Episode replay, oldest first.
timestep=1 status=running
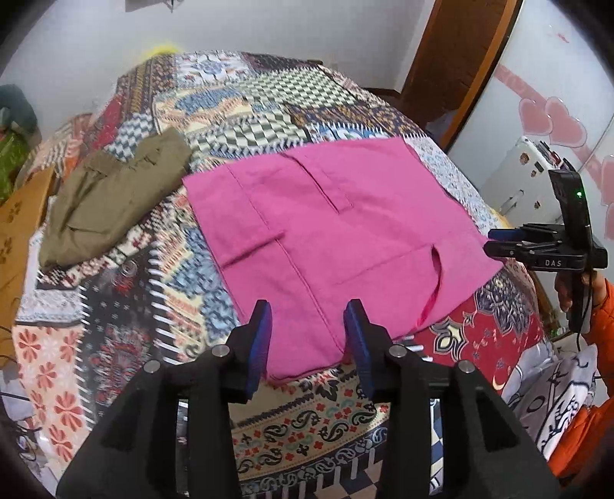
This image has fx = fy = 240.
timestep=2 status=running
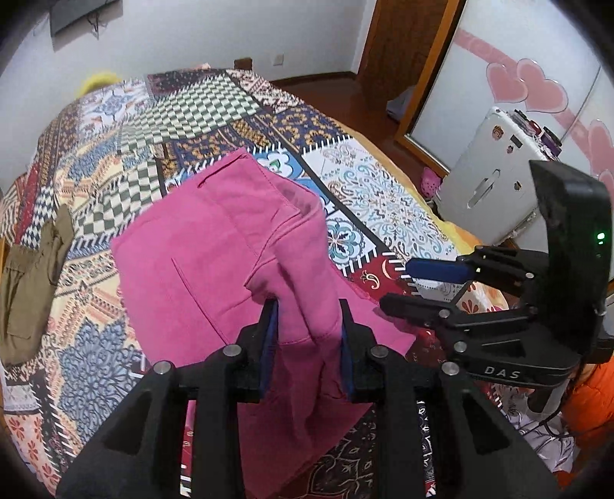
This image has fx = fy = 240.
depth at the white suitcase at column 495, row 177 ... 0.629 m
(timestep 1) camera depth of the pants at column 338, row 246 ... 0.162 m
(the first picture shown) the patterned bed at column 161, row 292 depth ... 0.147 m
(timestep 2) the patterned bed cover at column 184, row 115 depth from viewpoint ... 0.361 m
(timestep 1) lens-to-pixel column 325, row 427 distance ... 0.097 m
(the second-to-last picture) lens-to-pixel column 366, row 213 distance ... 0.185 m
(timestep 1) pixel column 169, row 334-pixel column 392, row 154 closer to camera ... Pixel column 169, row 334
